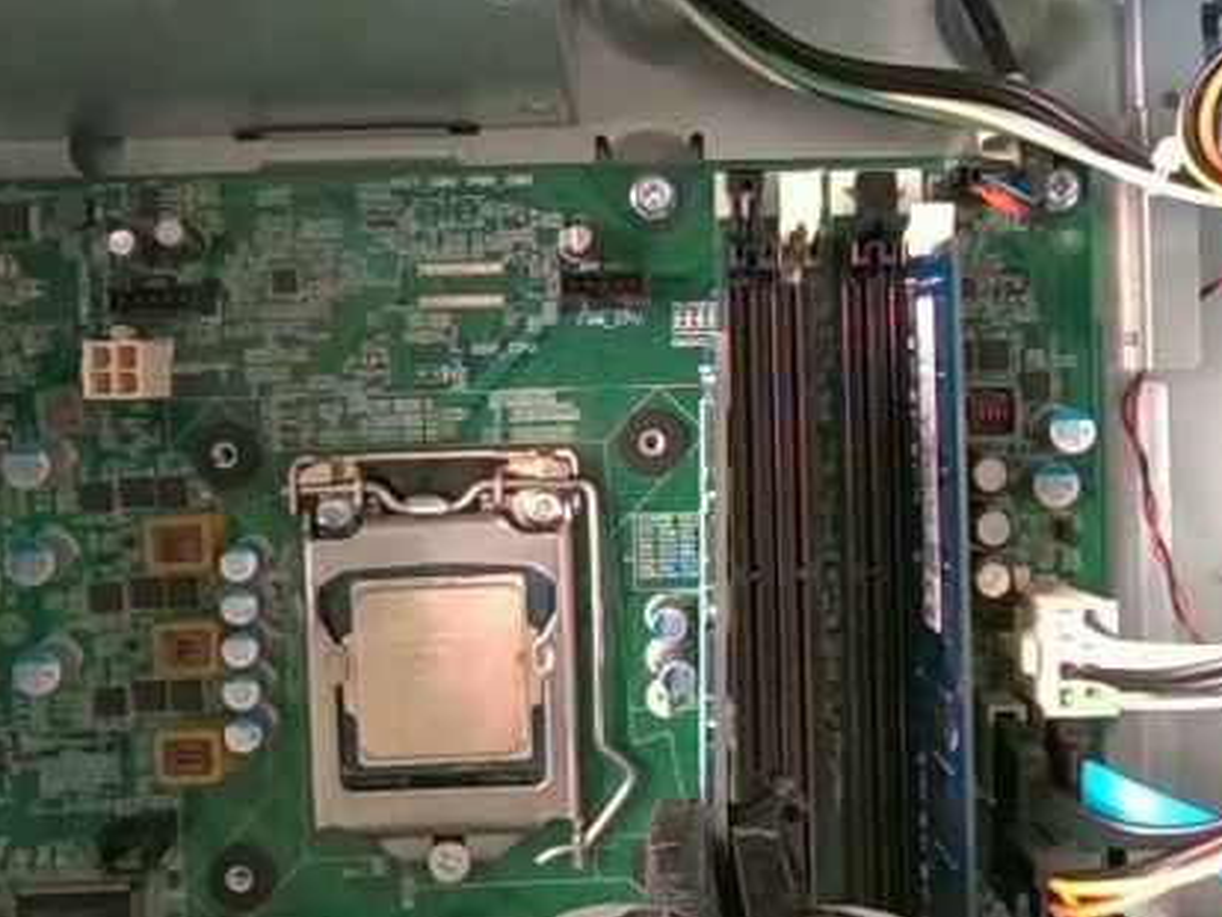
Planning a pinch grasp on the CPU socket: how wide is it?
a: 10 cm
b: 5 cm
b
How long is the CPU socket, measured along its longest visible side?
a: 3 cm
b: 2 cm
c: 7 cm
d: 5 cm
c
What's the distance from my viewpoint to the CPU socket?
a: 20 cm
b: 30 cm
a
